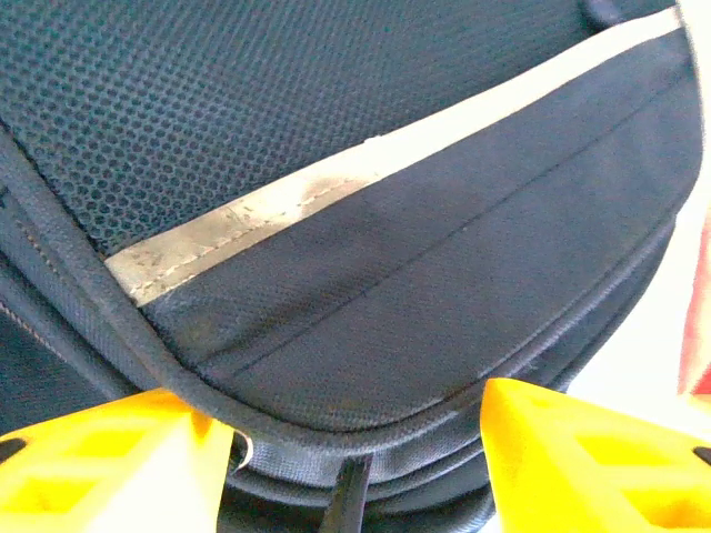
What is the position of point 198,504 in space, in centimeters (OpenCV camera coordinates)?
(-2.7, 4.2, 7.6)

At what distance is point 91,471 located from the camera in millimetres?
59

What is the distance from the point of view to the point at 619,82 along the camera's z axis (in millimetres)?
165

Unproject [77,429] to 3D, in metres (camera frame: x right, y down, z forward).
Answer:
(-0.044, 0.026, 0.068)

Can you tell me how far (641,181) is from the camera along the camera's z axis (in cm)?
16.0

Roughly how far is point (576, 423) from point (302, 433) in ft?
0.152

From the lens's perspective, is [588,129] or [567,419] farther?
[588,129]

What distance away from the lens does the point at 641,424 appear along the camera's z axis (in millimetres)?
71

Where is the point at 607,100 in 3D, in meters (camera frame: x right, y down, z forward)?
(0.094, -0.061, 0.160)

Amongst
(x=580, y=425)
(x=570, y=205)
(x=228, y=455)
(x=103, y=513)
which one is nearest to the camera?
(x=103, y=513)

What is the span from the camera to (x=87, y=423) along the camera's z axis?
0.230ft

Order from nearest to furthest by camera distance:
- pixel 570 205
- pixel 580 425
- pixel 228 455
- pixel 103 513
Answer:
1. pixel 103 513
2. pixel 580 425
3. pixel 228 455
4. pixel 570 205

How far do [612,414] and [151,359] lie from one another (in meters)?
0.079

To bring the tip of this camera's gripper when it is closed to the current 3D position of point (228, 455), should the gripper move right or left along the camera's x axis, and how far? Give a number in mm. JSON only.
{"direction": "left", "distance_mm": 27}

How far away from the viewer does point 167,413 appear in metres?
0.073

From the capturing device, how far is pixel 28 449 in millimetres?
63

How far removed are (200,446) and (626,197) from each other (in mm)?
156

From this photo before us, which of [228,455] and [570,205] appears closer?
[228,455]

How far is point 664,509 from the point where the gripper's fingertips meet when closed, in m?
0.055

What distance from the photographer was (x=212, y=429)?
8.2 cm

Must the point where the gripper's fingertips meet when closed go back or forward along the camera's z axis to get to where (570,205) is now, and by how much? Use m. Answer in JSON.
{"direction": "forward", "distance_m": 0.045}

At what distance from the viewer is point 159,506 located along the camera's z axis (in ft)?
0.205

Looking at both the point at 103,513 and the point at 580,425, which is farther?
the point at 580,425

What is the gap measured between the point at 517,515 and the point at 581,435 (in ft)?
0.063

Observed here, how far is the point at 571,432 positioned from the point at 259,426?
2.04 inches

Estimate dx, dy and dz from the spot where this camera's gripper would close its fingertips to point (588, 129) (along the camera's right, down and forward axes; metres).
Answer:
(0.082, -0.077, 0.057)
